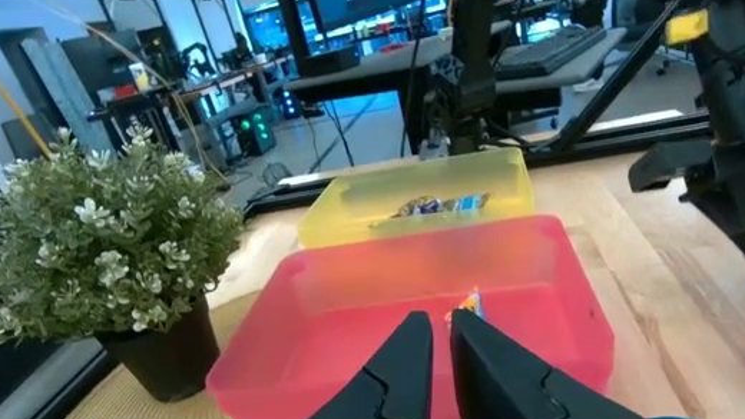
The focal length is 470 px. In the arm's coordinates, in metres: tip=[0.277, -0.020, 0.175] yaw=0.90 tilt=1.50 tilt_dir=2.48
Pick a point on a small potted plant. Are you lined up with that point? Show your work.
Small potted plant: pixel (111, 243)
Spot straight below the gripper: below the image
Offset right in the image ~ -0.214 m
Offset up in the image ~ 0.195 m
Image right, in the arm's axes = (cos(yaw), sin(yaw)) = (cos(0.90), sin(0.90)) = (0.622, 0.783)
Image up, in the arm's axes = (-sin(yaw), cos(yaw)) = (-0.783, 0.622)
Move = offset right * image right + offset up * image up = -0.214 * (0.622, 0.783) + 0.195 * (-0.783, 0.622) = (-0.286, -0.046) m
Target = tip + move = (0.277, -0.020) + (-0.286, -0.046) = (-0.009, -0.066) m
Distance to move = sqrt((-0.286)**2 + (-0.046)**2) = 0.290 m
Lined up (within 0.02 m)? 0.290 >= 0.02, so no
